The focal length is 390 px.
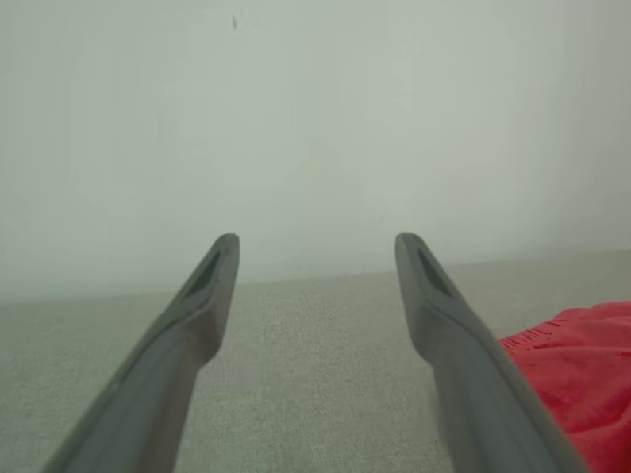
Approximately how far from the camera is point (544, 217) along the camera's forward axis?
63.5 cm

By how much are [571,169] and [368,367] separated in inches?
21.14

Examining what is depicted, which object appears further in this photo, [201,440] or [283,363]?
[283,363]

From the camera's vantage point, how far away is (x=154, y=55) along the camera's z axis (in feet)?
1.372

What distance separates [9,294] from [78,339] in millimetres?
269

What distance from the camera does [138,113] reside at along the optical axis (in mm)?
436

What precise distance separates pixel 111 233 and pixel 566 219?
0.706 m

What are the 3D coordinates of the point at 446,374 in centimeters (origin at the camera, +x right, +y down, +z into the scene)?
(2.5, 2.7, 7.4)

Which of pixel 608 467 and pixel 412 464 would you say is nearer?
pixel 608 467

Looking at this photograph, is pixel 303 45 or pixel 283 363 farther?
pixel 303 45

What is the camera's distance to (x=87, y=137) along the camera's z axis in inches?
17.05

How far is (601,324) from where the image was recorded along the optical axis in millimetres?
204

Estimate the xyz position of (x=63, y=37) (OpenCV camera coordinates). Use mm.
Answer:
(-267, -211, 392)

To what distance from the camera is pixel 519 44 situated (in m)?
0.511

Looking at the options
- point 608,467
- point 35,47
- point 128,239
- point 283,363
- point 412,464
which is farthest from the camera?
point 128,239

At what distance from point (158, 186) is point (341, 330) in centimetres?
29.9

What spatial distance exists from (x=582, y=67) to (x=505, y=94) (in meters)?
0.128

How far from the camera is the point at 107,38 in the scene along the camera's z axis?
40.2 centimetres

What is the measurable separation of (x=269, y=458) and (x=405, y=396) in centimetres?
10.1

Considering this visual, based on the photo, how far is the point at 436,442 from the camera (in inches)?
9.06

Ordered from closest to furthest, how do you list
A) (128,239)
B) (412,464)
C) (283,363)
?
(412,464)
(283,363)
(128,239)

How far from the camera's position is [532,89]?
54.1cm

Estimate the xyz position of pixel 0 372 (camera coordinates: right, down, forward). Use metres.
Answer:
(-0.226, 0.098, 0.263)
